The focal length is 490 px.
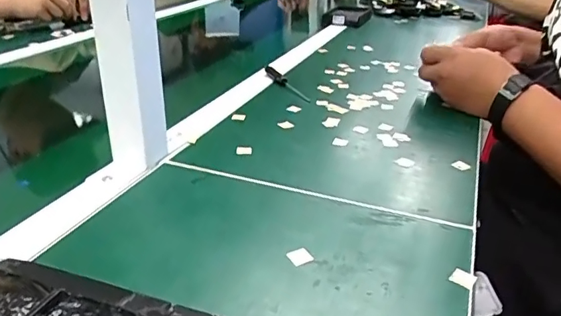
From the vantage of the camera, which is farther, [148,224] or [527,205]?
[527,205]

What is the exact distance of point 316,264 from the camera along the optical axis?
0.362m

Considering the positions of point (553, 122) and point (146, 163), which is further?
point (553, 122)

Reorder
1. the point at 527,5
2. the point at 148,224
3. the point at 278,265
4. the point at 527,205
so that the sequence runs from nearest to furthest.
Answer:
the point at 278,265 < the point at 148,224 < the point at 527,205 < the point at 527,5

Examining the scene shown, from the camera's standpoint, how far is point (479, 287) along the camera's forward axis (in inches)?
23.27

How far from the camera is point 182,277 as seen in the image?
345 mm

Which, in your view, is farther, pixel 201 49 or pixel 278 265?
pixel 201 49

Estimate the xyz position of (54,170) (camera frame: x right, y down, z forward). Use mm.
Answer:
(-552, 30, 1202)

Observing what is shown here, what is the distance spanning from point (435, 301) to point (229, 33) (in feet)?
4.842

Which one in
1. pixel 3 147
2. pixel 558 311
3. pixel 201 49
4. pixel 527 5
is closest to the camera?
pixel 558 311

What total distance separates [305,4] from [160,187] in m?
2.004

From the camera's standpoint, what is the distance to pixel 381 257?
1.211ft

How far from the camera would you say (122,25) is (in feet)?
1.366

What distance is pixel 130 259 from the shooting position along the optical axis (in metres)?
0.359

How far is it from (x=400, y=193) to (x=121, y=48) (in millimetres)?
282

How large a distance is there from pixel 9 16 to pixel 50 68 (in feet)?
0.431

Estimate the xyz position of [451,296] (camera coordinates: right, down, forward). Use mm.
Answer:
(118, 95, 339)

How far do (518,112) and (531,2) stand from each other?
1024 mm

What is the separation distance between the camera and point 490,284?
586 mm

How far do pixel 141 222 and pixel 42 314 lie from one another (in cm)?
12.8

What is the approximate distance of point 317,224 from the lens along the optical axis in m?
0.404

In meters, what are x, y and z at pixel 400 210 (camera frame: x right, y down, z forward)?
(0.105, 0.045, 0.430)

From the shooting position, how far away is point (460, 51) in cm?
62.9
